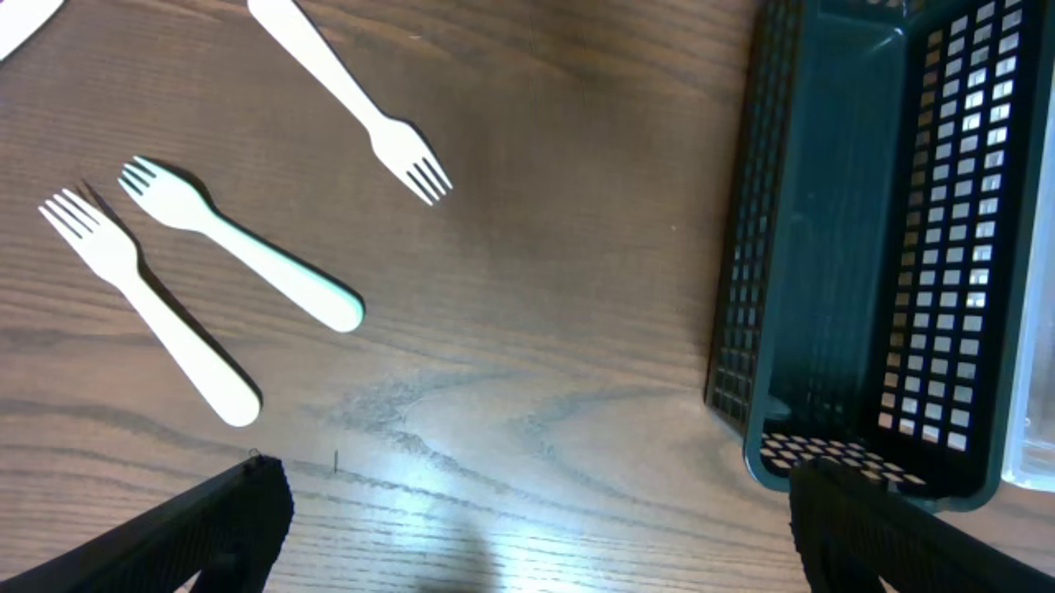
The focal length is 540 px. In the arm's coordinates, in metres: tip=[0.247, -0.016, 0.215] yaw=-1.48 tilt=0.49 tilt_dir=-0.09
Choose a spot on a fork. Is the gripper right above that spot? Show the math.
Fork: at (104, 246)
Spot straight below the gripper: (493, 362)
Gap right in the image ≈ -0.221 m
Gap up in the image ≈ 0.065 m
Image right, in the arm's axes = (cos(yaw), sin(yaw)) = (cos(-1.48), sin(-1.48)) = (0.091, -0.996)
Image up, in the arm's axes = (-sin(yaw), cos(yaw)) = (0.996, 0.091)
Move = gap right × image right + gap up × image up = -0.221 × (0.091, -0.996) + 0.065 × (0.996, 0.091) = (0.045, 0.226) m
Goal = tip + move = (0.247, -0.016) + (0.045, 0.226) = (0.292, 0.210) m
Length of the move = √(0.045² + 0.226²) = 0.230 m
Lined up (within 0.02 m)? 0.230 ≥ 0.02, so no
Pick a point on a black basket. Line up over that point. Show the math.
Black basket: at (892, 158)
Spot straight below the gripper: (493, 362)
Gap right in the image ≈ 0.252 m
Gap up in the image ≈ 0.132 m
Image right, in the arm's axes = (cos(yaw), sin(yaw)) = (cos(-1.48), sin(-1.48)) = (0.091, -0.996)
Image up, in the arm's axes = (-sin(yaw), cos(yaw)) = (0.996, 0.091)
Move = gap right × image right + gap up × image up = 0.252 × (0.091, -0.996) + 0.132 × (0.996, 0.091) = (0.154, -0.239) m
Goal = tip + move = (0.247, -0.016) + (0.154, -0.239) = (0.401, -0.255) m
Length of the move = √(0.154² + (-0.239)²) = 0.284 m
Already lined up (within 0.02 m)? 0.284 ≥ 0.02, so no
